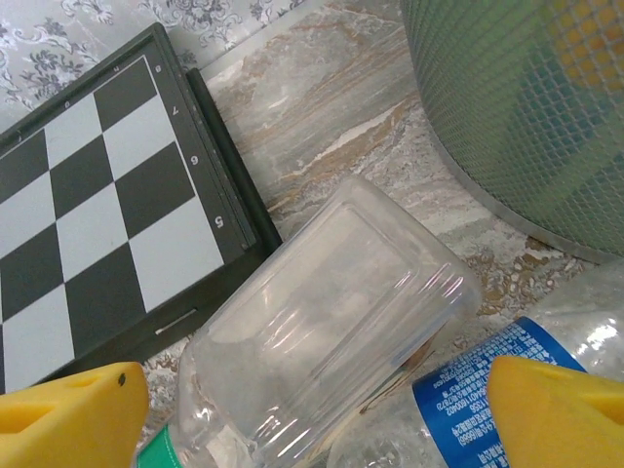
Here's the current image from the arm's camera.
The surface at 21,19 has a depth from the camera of 23.3 centimeters.
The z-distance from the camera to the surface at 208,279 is 15.8 centimeters.
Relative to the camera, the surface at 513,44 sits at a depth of 8.9 centimeters.
